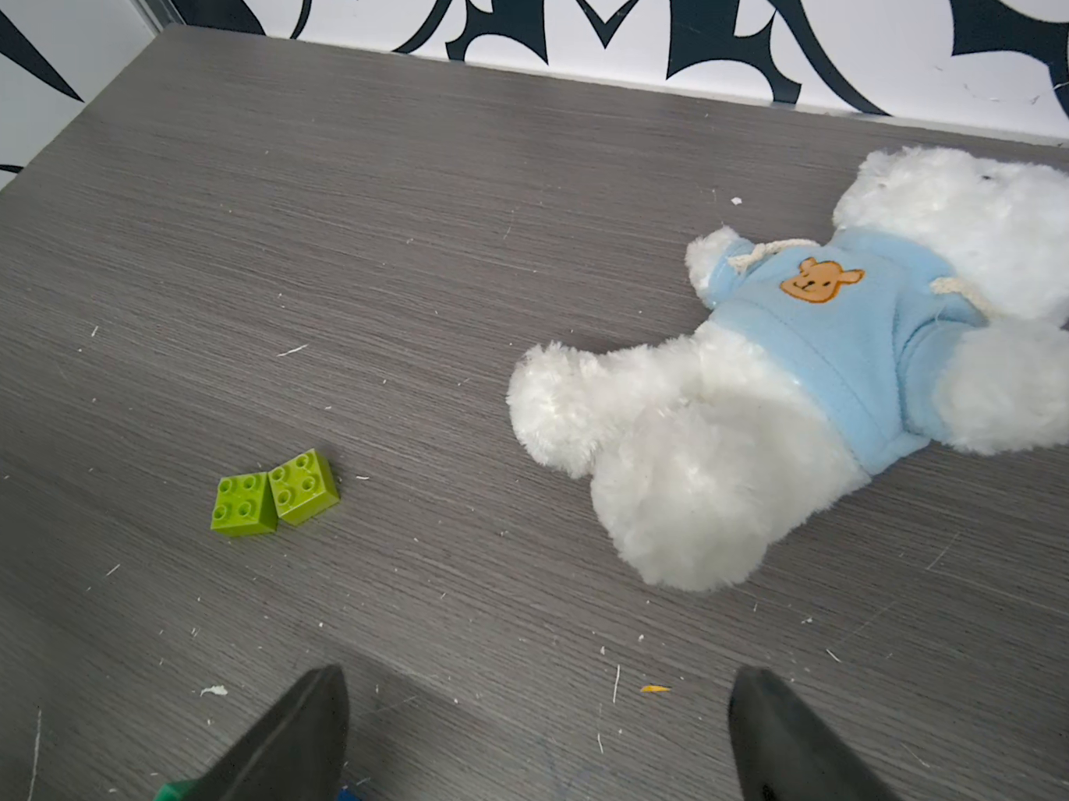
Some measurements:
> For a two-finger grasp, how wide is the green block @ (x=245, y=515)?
1.4 inches
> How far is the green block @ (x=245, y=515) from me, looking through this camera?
12.6 inches
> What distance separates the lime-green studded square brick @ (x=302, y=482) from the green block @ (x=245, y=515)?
1.5 inches
